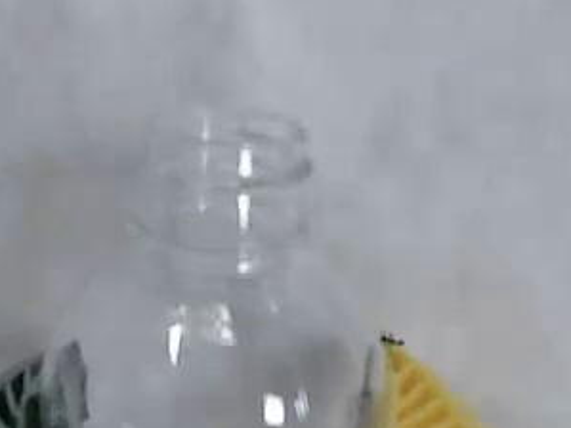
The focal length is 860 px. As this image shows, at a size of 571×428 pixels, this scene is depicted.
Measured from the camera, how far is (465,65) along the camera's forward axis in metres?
0.123

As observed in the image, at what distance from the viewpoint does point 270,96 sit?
121 mm

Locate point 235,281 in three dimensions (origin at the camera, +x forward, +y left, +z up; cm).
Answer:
(13.2, 0.8, -1.0)

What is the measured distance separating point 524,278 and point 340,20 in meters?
0.046

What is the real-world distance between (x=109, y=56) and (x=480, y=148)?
0.053m

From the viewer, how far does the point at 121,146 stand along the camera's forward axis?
0.396ft

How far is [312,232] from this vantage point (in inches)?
5.13

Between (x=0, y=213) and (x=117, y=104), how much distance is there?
2.4cm

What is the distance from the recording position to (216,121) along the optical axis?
0.397ft

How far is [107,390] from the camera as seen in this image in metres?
0.130

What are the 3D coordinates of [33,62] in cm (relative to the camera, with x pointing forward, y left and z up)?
(11.7, 3.5, 2.1)

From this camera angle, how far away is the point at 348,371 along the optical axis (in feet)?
0.444

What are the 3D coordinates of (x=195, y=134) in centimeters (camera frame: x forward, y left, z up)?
(12.2, 1.3, 1.1)

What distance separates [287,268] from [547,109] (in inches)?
1.69

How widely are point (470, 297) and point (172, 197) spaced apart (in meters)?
0.046

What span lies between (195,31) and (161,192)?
0.076 ft

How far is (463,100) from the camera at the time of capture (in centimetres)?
12.4

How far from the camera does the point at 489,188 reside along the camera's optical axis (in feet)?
0.418
